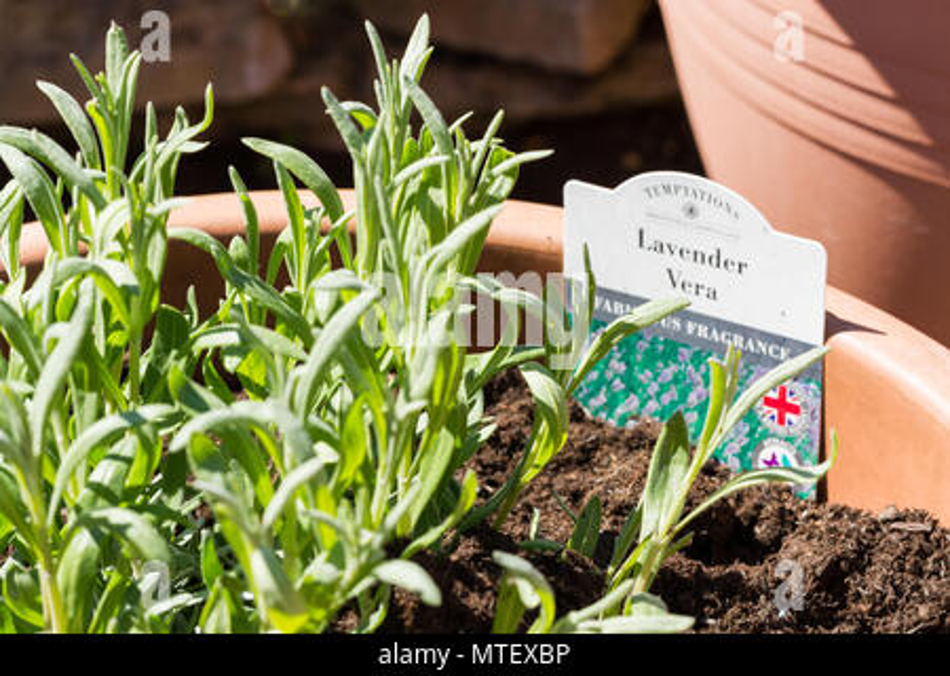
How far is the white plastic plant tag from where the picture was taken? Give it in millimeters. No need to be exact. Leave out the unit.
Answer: 535
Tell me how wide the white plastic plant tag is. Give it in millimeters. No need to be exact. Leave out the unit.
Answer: 67
